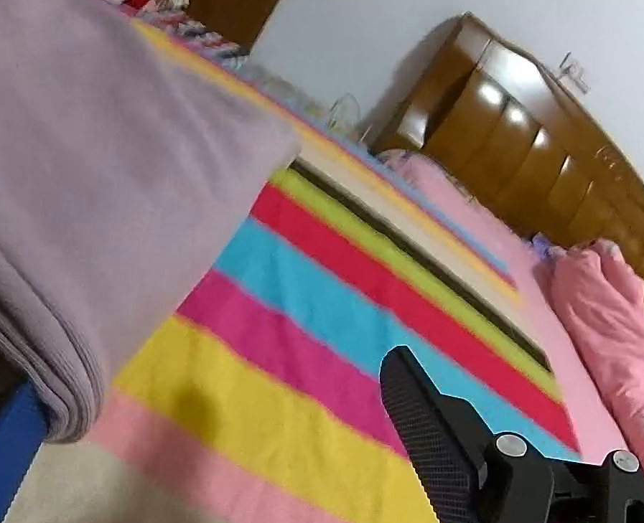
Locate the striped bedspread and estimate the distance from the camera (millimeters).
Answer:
(296, 374), 175 millimeters

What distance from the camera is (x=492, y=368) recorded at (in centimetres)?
31.4

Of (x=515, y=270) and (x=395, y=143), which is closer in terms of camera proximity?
(x=515, y=270)

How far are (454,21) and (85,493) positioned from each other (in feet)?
5.94

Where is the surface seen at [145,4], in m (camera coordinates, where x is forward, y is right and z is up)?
(1.172, -0.532, 0.832)

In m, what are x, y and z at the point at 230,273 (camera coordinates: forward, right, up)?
(0.197, -0.041, -0.006)

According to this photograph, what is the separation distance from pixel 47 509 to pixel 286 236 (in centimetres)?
19.9

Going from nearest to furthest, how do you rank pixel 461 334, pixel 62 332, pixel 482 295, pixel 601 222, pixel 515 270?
1. pixel 62 332
2. pixel 461 334
3. pixel 482 295
4. pixel 515 270
5. pixel 601 222

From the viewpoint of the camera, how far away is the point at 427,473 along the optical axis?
9.0 centimetres

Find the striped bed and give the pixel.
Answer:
[296,410]

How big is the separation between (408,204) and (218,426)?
41.4 centimetres

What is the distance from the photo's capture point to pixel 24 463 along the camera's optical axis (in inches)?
2.92

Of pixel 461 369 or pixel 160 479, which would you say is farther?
pixel 461 369

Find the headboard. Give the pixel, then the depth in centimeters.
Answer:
(533, 166), 156.6 centimeters

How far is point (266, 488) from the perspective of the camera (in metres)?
0.13

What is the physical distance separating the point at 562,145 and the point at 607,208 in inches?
14.42

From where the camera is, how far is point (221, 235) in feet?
0.58

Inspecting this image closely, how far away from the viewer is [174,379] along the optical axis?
13.5 cm

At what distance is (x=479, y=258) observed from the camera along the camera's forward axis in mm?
556

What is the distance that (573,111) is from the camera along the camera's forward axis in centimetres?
153.3
